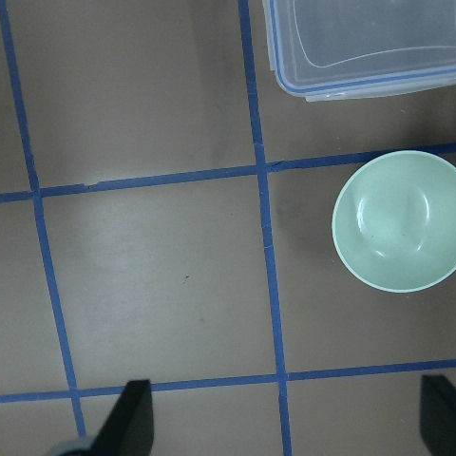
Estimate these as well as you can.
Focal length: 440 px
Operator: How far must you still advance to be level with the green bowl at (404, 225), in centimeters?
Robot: Around 31.0 cm
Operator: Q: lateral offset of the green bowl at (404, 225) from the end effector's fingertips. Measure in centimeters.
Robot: Right: 14.8 cm
